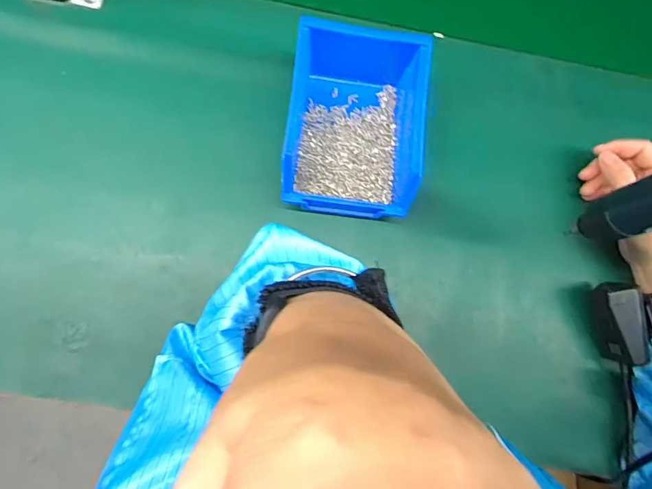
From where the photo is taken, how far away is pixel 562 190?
0.420 metres

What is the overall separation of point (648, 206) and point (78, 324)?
0.420 m

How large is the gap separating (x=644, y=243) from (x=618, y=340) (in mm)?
87

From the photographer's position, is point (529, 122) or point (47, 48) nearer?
point (47, 48)

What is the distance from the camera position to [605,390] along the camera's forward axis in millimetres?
387

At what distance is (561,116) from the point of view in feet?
1.412

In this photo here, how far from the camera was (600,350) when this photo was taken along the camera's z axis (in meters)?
0.395

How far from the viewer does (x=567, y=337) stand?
403 mm

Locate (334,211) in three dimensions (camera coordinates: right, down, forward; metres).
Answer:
(0.007, -0.028, 0.361)

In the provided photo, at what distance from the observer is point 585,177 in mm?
391

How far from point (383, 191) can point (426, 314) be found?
119 mm

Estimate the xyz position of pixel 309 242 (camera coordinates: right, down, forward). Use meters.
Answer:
(-0.009, -0.001, 0.228)

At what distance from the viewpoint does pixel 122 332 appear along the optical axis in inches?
13.96

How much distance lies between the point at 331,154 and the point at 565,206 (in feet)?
0.775

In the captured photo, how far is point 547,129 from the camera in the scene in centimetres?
43.2

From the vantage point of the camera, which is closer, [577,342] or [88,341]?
[88,341]

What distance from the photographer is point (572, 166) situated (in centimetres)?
42.2

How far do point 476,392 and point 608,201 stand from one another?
21.2 centimetres

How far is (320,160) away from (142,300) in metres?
0.194

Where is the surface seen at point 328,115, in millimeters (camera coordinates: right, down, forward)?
(2, -119, 393)

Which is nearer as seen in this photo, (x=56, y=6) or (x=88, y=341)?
(x=88, y=341)
